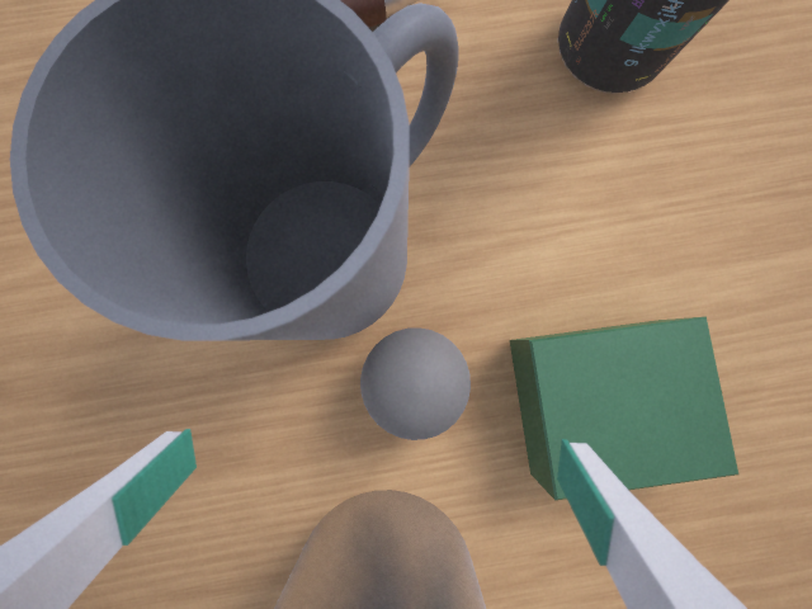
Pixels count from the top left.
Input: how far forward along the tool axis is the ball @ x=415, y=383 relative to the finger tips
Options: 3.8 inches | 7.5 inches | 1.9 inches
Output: 1.9 inches
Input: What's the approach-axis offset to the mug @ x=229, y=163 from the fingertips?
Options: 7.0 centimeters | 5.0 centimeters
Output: 7.0 centimeters
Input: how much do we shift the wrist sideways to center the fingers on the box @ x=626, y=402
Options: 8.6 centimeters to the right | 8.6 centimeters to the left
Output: 8.6 centimeters to the right
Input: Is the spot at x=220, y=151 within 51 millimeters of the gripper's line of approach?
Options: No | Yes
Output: No
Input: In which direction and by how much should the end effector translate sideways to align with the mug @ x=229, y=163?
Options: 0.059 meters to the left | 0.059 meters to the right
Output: 0.059 meters to the left
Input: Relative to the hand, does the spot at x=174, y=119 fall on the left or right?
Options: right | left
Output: left
